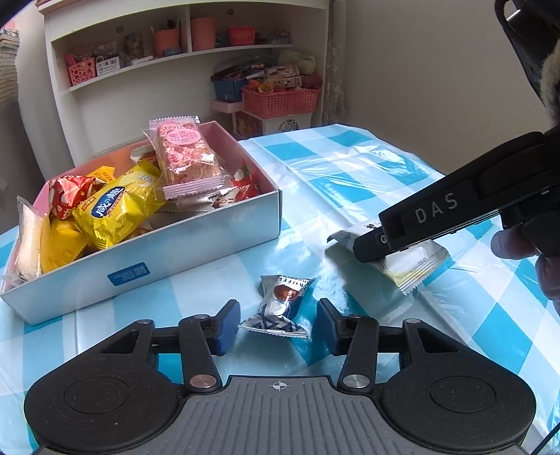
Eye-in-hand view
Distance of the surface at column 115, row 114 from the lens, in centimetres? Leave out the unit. 88.4
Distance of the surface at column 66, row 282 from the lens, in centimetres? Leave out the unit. 14.2
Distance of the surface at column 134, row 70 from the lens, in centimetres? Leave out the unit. 80.7
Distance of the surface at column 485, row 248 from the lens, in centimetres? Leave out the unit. 21.2
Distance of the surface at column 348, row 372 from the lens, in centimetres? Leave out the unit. 6.5
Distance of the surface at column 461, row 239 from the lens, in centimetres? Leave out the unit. 22.1
